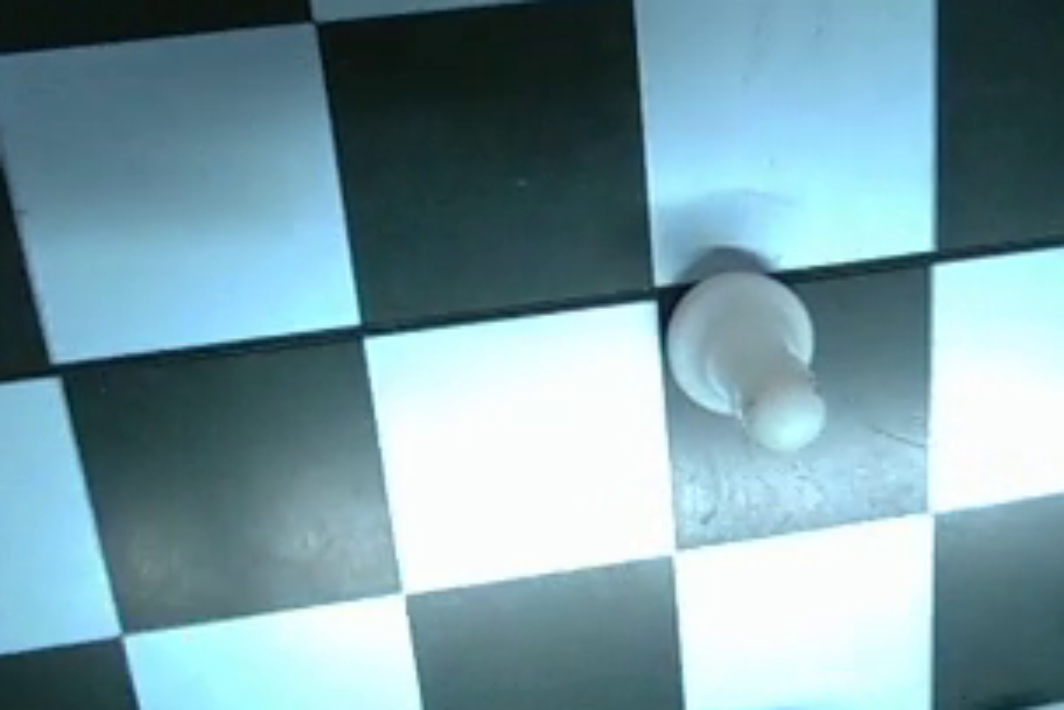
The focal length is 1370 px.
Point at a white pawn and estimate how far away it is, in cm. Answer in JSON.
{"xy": [743, 337], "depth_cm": 14.3}
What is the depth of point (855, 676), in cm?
17.1
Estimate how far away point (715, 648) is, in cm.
16.6
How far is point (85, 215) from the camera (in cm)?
13.6
